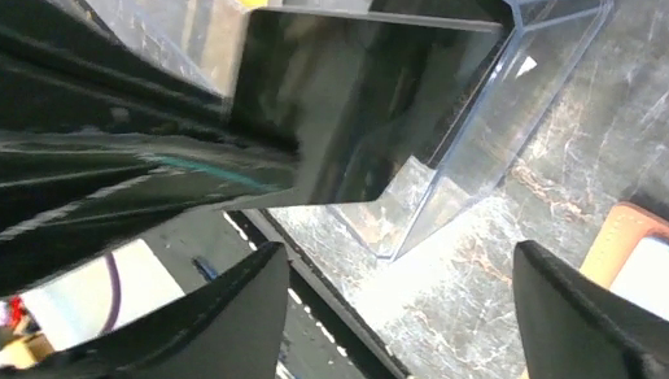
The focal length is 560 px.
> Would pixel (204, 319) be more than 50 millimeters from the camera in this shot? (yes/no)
yes
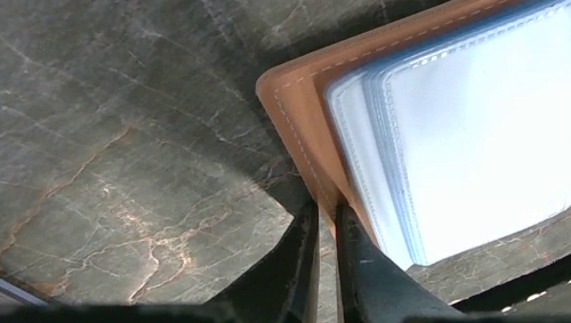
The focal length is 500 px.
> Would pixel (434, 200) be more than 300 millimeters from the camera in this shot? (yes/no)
no
